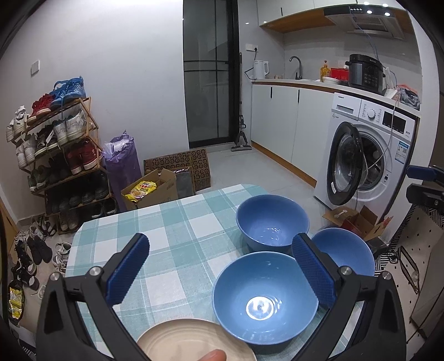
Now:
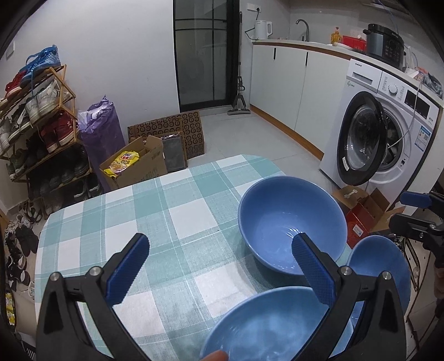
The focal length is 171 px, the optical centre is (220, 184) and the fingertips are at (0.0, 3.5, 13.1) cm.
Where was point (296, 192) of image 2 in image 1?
[277, 205]
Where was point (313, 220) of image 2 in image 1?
[293, 228]
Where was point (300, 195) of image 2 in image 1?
[279, 207]
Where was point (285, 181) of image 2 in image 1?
[267, 197]
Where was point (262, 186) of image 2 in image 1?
[251, 201]
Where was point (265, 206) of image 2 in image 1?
[256, 215]
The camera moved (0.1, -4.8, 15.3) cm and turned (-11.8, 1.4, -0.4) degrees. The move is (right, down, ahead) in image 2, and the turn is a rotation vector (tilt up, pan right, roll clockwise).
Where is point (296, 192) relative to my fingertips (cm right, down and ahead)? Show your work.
Same point in image 1: (277, 205)
Lens distortion: too large to triangulate
Depth by eye ≈ 27.9 cm
Right of the camera ≈ 13.3 cm
Down from the camera ≈ 1.3 cm
From the fingertips = (right, down, depth) - fingertips = (13.3, 1.3, 27.9) - (0.0, 3.5, 13.1) = (13.3, -2.2, 14.8) cm
Between the fingers? no
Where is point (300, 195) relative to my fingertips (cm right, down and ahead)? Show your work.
Same point in image 1: (279, 207)
Lens distortion: too large to triangulate
Depth by eye ≈ 27.8 cm
Right of the camera ≈ 14.1 cm
Down from the camera ≈ 1.9 cm
From the fingertips = (right, down, depth) - fingertips = (14.1, 1.9, 27.8) - (0.0, 3.5, 13.1) = (14.1, -1.6, 14.7) cm
Between the fingers? no
